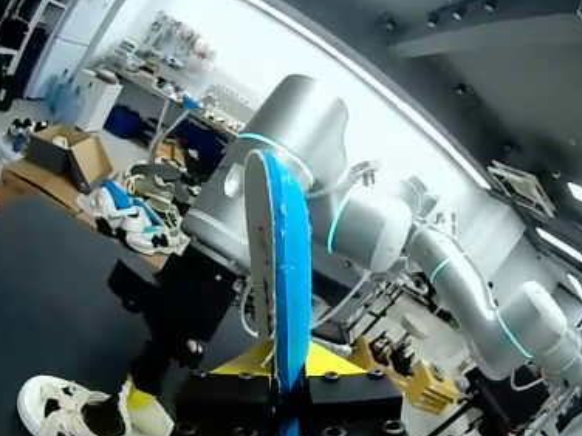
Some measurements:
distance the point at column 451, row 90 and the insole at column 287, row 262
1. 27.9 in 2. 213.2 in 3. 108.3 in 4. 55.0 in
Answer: 2
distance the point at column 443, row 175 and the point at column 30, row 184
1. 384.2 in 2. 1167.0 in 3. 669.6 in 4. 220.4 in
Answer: 4
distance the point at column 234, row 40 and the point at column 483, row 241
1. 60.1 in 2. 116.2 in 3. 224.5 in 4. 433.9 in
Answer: 3
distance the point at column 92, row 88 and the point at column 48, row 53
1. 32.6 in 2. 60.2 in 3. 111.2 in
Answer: 1
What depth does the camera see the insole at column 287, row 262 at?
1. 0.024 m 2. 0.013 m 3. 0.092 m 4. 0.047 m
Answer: 3
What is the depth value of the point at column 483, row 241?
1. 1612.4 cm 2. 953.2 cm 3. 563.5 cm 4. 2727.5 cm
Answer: 3
